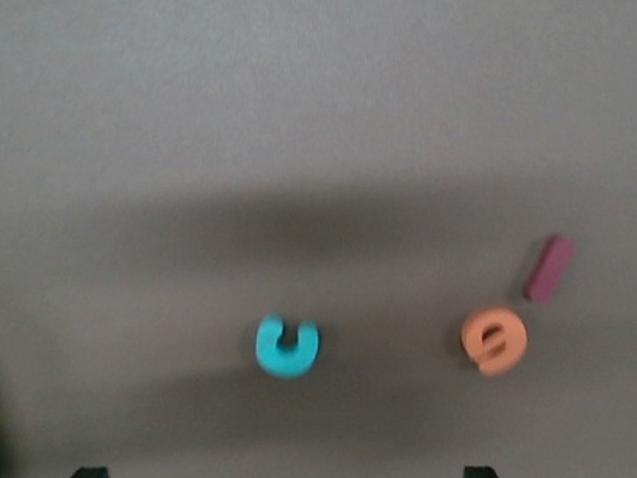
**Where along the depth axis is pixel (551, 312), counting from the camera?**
249 mm

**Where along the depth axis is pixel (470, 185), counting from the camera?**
237 mm

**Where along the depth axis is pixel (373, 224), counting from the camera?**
238 mm

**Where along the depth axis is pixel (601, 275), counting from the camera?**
248 mm

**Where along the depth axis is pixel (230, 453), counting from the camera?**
252 mm

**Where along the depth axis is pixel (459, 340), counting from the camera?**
249 mm

